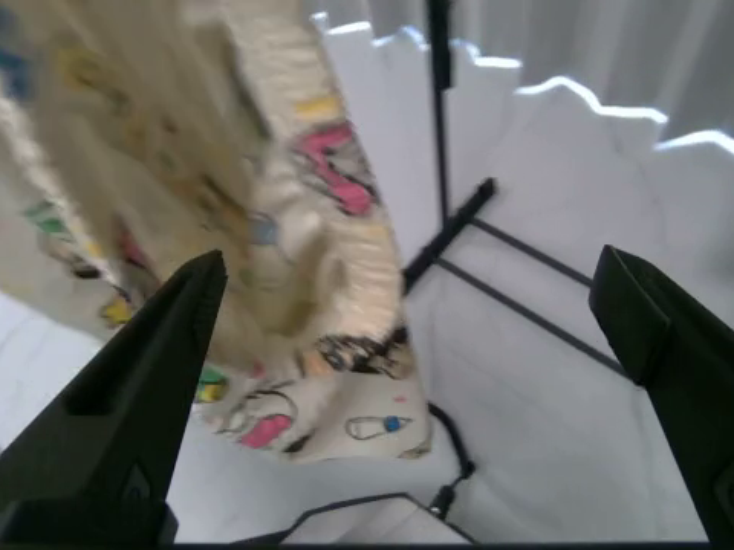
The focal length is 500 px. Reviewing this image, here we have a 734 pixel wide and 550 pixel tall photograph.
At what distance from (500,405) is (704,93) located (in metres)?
0.905

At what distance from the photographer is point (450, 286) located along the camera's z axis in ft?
3.818

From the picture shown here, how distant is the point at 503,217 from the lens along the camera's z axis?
1.236 metres

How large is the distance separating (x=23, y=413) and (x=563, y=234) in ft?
4.345

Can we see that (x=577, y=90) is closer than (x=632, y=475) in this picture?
No

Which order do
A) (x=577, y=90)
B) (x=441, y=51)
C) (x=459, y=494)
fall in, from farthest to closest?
(x=577, y=90) > (x=459, y=494) > (x=441, y=51)

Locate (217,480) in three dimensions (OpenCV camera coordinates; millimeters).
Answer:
(-304, 417, 1004)

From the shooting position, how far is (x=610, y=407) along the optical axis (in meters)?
0.969

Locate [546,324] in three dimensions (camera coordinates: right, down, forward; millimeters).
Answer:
(390, 107, 1074)

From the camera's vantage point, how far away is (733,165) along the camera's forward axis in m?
1.186

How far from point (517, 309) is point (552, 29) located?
2.574ft

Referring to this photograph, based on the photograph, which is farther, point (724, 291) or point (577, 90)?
point (577, 90)

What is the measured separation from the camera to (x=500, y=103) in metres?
1.428

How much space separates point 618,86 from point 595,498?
3.499ft

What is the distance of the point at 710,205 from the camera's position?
3.757 feet

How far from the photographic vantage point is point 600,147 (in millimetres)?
1289

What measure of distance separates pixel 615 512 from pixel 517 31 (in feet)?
4.071

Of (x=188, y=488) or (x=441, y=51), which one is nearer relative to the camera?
(x=441, y=51)

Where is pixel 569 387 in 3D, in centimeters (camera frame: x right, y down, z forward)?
(41.2, 22.8, 100.2)

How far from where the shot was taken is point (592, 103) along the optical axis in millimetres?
1367

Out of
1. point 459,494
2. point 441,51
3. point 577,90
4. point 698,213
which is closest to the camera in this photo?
point 441,51

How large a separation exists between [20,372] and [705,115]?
1.801 metres

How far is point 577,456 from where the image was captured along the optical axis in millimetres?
938
